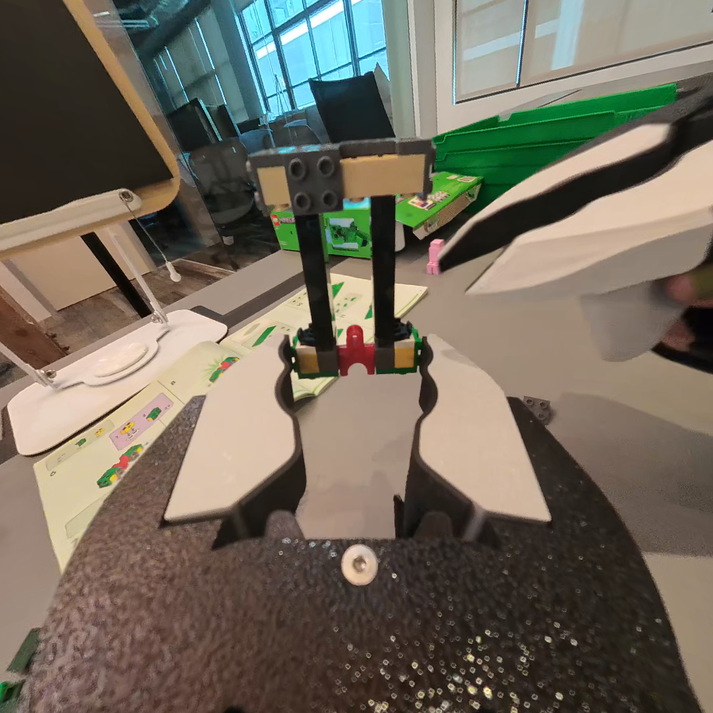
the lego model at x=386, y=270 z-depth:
0.105 m.
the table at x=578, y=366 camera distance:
0.231 m.
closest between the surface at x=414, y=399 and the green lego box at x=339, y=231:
The surface at x=414, y=399.
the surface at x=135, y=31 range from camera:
4.133 m.
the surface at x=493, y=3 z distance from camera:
2.868 m.
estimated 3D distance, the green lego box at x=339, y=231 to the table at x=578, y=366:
0.391 m.
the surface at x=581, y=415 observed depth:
0.199 m.
